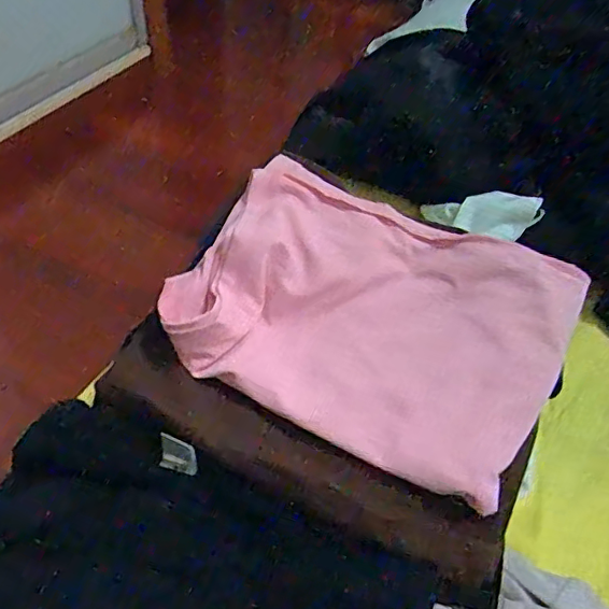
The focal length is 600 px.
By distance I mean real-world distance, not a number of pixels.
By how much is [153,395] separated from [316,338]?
0.436ft

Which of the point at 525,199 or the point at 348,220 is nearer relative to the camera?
the point at 348,220

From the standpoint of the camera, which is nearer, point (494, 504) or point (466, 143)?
point (494, 504)

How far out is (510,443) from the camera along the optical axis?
41.6cm

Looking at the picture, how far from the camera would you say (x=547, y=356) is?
1.475 feet

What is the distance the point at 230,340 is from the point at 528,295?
9.26 inches

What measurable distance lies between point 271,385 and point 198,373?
0.181 feet

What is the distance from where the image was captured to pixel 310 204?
50.5cm

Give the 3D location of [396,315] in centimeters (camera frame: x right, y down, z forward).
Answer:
(7.5, 0.9, 48.8)

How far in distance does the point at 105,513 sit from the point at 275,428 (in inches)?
5.09

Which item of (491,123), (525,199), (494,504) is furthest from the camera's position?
(525,199)

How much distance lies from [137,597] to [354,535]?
0.147 m

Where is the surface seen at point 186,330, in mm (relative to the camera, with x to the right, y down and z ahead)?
(-86, 19, 436)

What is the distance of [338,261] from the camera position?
1.637 ft

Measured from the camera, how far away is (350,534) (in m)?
0.405

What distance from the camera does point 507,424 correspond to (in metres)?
0.424

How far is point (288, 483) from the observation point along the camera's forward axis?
0.419 metres

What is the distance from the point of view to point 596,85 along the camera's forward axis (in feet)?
1.553

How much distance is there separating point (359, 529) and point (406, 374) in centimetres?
12.0

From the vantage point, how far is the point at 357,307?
0.492 metres

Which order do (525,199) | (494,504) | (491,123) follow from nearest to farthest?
(494,504)
(491,123)
(525,199)

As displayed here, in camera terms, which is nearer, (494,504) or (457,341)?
(494,504)

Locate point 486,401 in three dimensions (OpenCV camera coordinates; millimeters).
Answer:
(132, 71, 435)
